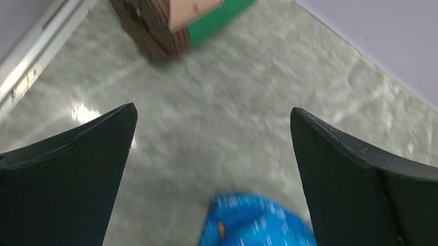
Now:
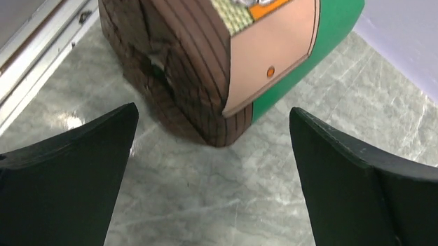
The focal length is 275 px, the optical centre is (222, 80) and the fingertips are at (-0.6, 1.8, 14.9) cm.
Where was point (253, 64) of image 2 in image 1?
[184, 4]
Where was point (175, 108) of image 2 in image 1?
[150, 38]
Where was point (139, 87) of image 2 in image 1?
[131, 32]
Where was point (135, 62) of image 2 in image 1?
[127, 14]
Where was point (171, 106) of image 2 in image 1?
[148, 37]
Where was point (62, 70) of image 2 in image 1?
[83, 24]
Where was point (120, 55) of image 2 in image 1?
[118, 12]
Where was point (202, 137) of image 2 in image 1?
[164, 51]
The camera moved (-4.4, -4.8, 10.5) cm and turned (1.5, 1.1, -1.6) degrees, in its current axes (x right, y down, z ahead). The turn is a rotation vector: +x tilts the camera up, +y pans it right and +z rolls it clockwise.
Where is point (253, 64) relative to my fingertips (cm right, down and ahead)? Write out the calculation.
Same point in image 1: (184, 4)
Lens distortion: small
Corrected for the turn = (184, 4) rotated by (-1.5, -1.1, 1.6) degrees = (181, 10)
Parallax in x = 181 − 253 = -72 px
Pixels from centre = 181 − 222 = -41 px
Depth = (focal length × move right − pixels from centre × move ahead) ÷ parallax = (275 × (-4.4) − (-41) × 10.5) ÷ (-72) = (-1210 − (-430.5)) ÷ (-72) = -779.5 ÷ (-72) = 10.8 cm
Right of the camera = (x − centre x) × depth ÷ focal length = (253 − 222) × 10.8 ÷ 275 = 1.2 cm
Down from the camera = (y − centre y) × depth ÷ focal length = (64 − 80) × 10.8 ÷ 275 = -0.6 cm
From the fingertips = (right, down, depth) − fingertips = (1.2, -0.6, 10.8) − (-0.6, 1.8, 14.9) = (1.8, -2.4, -4.1) cm
Is that point where the fingertips would close? no
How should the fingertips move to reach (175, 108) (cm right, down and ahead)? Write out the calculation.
Same point in image 1: (150, 38)
Lens distortion: small
Corrected for the turn = (150, 38) rotated by (-1.5, -1.1, 1.6) degrees = (146, 43)
Parallax in y = 43 − 108 = -65 px
Pixels from centre = 43 − 80 = -37 px
Depth = (focal length × move down − pixels from centre × move ahead) ÷ parallax = (275 × (-4.8) − (-37) × 10.5) ÷ (-65) = (-1320 − (-388.5)) ÷ (-65) = -931.5 ÷ (-65) = 14.3 cm
Right of the camera = (x − centre x) × depth ÷ focal length = (175 − 222) × 14.3 ÷ 275 = -2.4 cm
Down from the camera = (y − centre y) × depth ÷ focal length = (108 − 80) × 14.3 ÷ 275 = 1.5 cm
From the fingertips = (right, down, depth) − fingertips = (-2.4, 1.5, 14.3) − (-0.6, 1.8, 14.9) = (-1.8, -0.3, -0.6) cm
Is that point where the fingertips would close? yes
